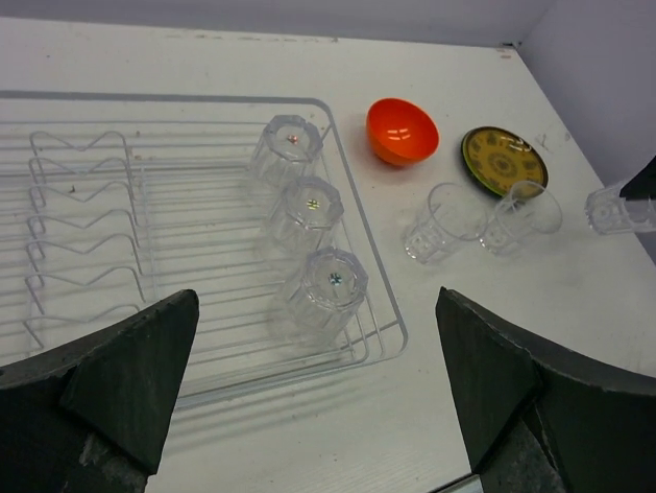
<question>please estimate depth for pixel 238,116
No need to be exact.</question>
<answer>About 583 mm.</answer>
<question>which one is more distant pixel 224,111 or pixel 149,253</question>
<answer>Pixel 224,111.</answer>
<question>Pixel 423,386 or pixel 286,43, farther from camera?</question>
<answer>Pixel 286,43.</answer>
